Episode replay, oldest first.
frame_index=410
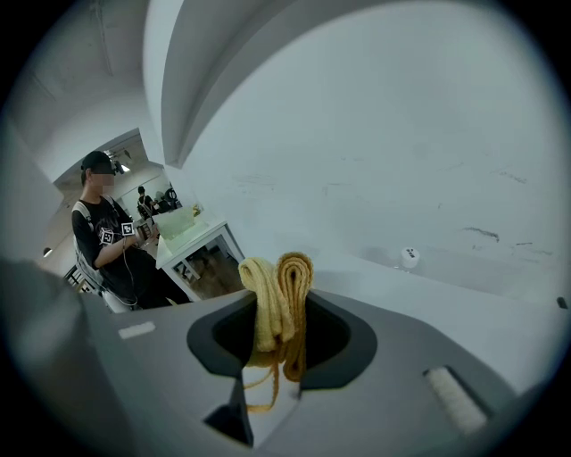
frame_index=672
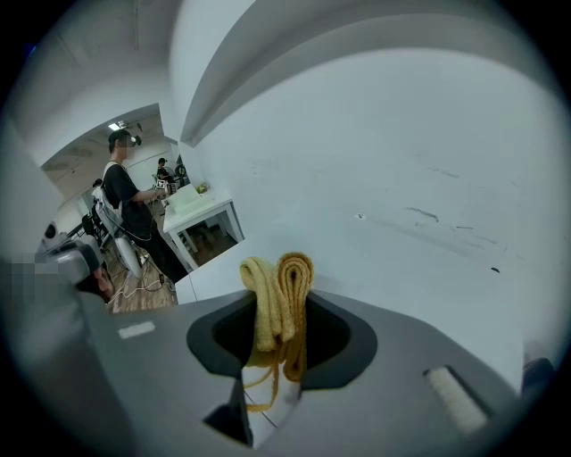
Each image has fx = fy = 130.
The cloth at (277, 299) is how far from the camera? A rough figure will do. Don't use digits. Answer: Seventy-nine millimetres
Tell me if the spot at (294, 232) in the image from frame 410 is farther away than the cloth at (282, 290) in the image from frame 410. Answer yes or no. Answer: Yes
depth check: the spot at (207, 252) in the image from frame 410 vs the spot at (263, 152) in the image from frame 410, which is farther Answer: The spot at (207, 252) in the image from frame 410
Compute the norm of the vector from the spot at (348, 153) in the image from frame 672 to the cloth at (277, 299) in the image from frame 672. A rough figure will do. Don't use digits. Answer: Three hundred sixty millimetres
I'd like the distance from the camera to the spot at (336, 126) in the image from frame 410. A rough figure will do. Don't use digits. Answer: One hundred ninety-five millimetres
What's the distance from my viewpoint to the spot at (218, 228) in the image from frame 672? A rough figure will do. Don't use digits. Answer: Two thousand one hundred ninety-two millimetres
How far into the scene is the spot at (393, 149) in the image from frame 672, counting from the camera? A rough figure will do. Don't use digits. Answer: Two hundred twenty-one millimetres
